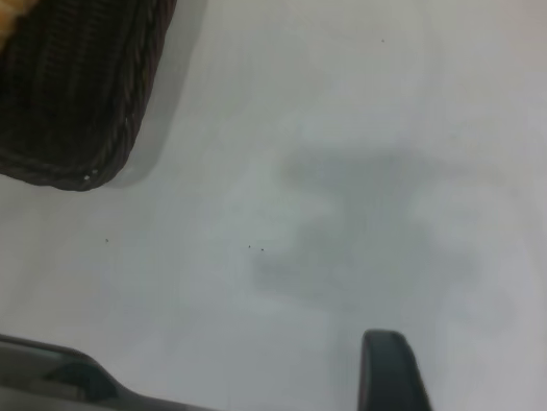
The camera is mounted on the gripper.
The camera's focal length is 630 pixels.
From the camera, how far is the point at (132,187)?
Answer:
approximately 46.6 cm
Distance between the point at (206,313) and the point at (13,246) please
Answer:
approximately 15.2 cm
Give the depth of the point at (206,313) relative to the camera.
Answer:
approximately 47.2 cm
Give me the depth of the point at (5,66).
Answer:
approximately 44.8 cm
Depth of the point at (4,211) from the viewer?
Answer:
approximately 46.3 cm
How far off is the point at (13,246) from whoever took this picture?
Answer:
approximately 46.5 cm
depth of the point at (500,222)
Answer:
approximately 47.6 cm
